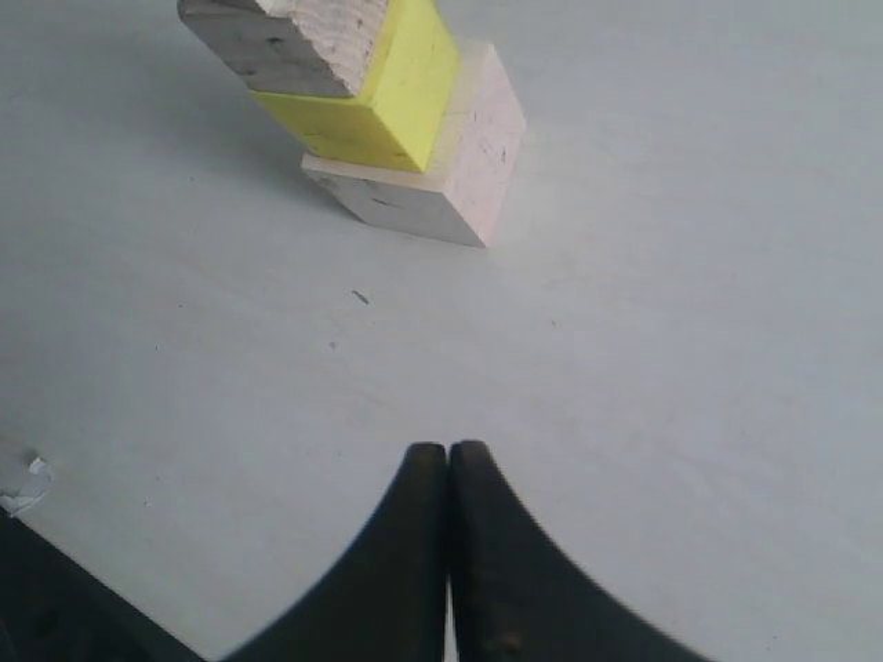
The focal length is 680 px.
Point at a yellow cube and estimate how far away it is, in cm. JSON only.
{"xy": [384, 127], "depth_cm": 27.8}
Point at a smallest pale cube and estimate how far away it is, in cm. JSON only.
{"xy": [449, 203], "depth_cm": 32.3}
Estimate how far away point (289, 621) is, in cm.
6.5
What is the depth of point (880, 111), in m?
0.329
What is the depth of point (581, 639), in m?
0.064
